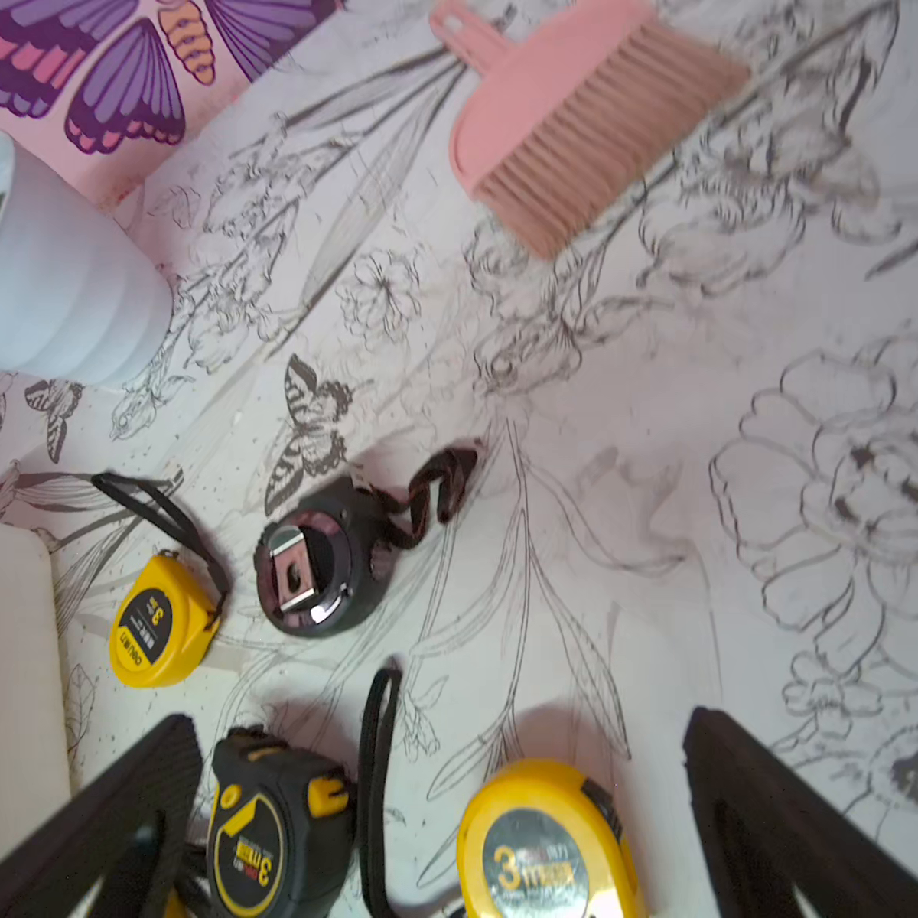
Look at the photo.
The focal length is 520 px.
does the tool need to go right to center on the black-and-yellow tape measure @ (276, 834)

no

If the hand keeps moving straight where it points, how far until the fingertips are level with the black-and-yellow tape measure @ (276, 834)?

Something like 5.5 centimeters.

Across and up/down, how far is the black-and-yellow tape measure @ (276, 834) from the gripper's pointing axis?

Move the gripper 6.6 centimeters left and 12.8 centimeters down.

